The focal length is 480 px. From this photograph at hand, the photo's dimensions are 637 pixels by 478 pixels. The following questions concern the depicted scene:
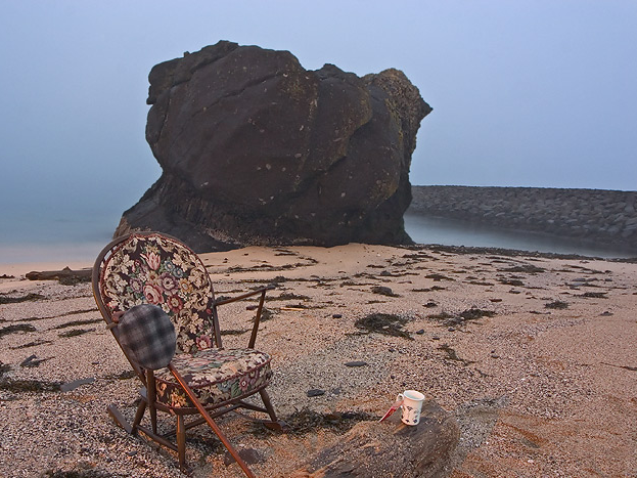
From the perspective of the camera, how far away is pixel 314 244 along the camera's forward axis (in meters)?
11.2

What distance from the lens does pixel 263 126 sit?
33.0 feet

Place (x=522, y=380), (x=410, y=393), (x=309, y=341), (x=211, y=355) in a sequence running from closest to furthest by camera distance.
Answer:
(x=410, y=393) < (x=211, y=355) < (x=522, y=380) < (x=309, y=341)

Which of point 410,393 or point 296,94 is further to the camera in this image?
point 296,94

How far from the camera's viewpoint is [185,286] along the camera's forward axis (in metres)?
3.06

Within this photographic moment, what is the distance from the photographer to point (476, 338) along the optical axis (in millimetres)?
4529

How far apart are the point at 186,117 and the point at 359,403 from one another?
9144 mm

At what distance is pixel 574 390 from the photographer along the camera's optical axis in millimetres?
3342

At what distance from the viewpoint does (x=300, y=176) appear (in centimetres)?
1048

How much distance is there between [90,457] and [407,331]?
309 centimetres

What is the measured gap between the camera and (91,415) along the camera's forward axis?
2737 mm

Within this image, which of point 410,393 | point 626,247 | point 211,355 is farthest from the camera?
point 626,247

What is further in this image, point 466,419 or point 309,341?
point 309,341

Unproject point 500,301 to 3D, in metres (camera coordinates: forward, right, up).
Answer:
(6.24, 2.34, -0.80)

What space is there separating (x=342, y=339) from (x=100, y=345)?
2086mm

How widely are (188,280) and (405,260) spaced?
25.7 ft

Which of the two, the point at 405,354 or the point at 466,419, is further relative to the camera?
the point at 405,354

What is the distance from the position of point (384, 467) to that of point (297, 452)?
0.70 m

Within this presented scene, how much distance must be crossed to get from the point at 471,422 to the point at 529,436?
1.03 ft

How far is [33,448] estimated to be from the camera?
228 cm

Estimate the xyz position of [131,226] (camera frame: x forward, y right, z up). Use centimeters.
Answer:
(1156, -447, 29)

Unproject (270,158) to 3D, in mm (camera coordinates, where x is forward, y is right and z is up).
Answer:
(10124, -1005, 1689)

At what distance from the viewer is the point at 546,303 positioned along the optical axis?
20.4ft
